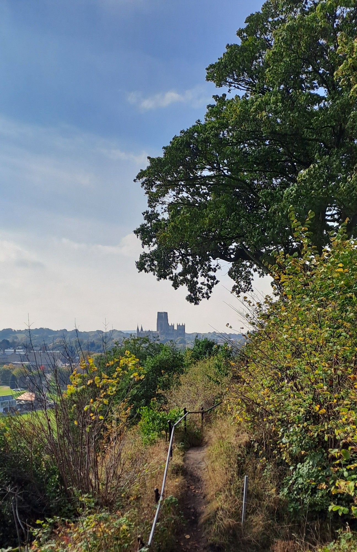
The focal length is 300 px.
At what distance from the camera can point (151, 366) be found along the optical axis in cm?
1025

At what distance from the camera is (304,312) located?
141 inches

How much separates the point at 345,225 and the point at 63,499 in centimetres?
525

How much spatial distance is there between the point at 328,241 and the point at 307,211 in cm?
140

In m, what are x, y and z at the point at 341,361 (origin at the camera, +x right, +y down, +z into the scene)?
(1.88, 0.98, 3.43)

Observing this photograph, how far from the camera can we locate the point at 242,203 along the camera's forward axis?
34.4 feet

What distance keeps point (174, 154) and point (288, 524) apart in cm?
962

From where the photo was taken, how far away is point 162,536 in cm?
323

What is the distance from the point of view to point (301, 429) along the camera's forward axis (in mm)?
3691

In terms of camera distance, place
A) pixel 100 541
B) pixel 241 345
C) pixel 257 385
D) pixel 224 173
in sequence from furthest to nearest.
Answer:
pixel 224 173 > pixel 241 345 > pixel 257 385 > pixel 100 541

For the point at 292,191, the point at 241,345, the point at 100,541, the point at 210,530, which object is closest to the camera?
the point at 100,541

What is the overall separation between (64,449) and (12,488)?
69 centimetres

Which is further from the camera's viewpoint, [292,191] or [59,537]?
[292,191]

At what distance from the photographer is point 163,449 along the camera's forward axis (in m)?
5.36

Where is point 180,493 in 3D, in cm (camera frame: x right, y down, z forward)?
(4, 310, 425)

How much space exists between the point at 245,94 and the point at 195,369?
30.5 ft

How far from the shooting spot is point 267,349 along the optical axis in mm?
4402

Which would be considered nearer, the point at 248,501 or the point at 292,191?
the point at 248,501

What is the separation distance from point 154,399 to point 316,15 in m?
11.0

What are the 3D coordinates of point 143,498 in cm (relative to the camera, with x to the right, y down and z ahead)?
(-44, 281, 376)

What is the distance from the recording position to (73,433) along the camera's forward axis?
4.37m

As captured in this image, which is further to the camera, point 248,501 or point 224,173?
point 224,173

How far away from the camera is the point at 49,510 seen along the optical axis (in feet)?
12.8
